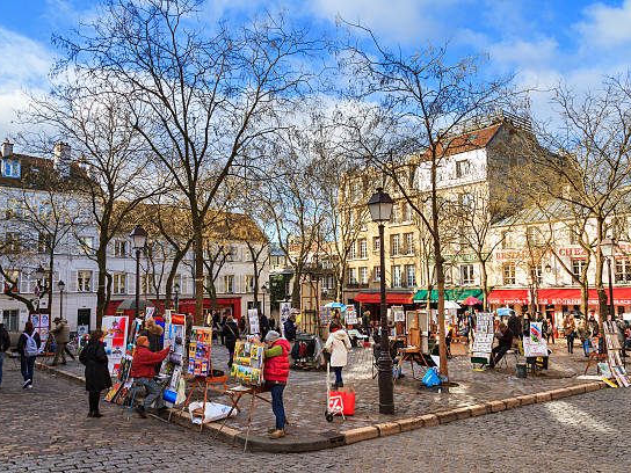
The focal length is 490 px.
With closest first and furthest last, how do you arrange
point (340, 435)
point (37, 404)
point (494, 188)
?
point (340, 435)
point (37, 404)
point (494, 188)

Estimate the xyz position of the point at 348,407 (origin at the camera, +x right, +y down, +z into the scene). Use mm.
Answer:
(568, 2935, 8425)

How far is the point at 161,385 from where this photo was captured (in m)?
9.00

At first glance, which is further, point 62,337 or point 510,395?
point 62,337

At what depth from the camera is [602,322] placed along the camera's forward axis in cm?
1510

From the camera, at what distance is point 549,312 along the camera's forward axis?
32.6 meters

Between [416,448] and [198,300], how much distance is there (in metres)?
6.87

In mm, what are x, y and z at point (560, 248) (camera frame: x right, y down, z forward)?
(15794, 782, 31476)

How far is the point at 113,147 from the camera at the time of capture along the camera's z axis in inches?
624

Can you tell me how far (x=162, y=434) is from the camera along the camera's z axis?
7.79m

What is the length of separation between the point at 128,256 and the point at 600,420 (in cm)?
3970

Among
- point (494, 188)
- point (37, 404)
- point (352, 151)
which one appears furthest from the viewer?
point (494, 188)

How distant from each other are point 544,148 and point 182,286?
3463 centimetres

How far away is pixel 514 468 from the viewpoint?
5.93 m

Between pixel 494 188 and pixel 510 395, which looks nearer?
pixel 510 395

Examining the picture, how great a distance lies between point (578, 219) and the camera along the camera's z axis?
64.1ft

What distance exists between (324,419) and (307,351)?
7119mm

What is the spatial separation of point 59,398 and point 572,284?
29862mm

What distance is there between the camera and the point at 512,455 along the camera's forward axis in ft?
21.4

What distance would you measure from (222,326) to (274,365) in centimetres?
1784

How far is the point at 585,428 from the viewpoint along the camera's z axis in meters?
8.01

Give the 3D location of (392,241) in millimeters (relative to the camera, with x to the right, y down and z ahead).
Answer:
(6633, 446, 42157)

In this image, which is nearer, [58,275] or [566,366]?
[566,366]
